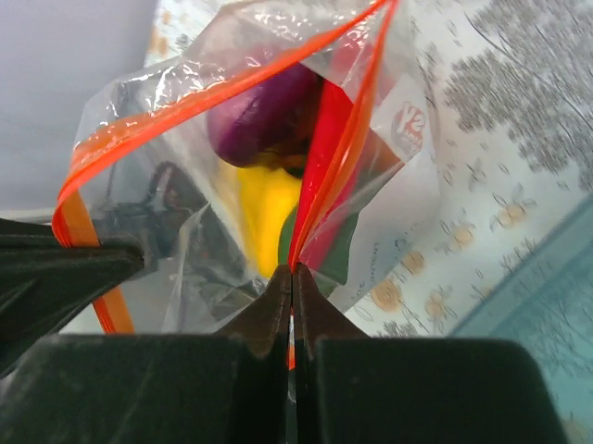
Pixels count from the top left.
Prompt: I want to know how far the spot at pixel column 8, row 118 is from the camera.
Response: Approx. 54.3 cm.

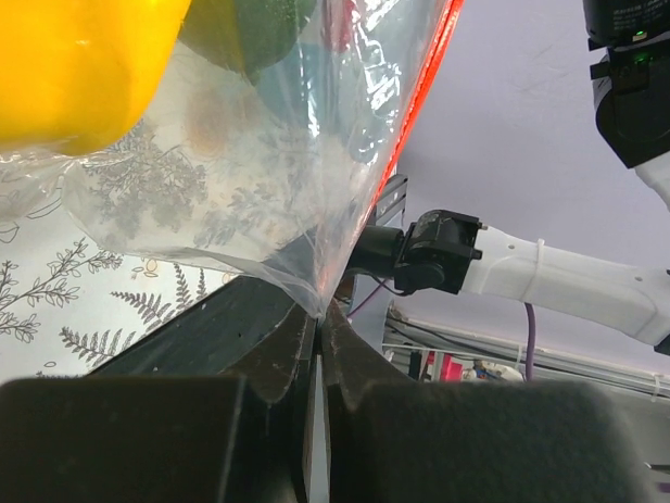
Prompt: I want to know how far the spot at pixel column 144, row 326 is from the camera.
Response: Approx. 22.9 cm.

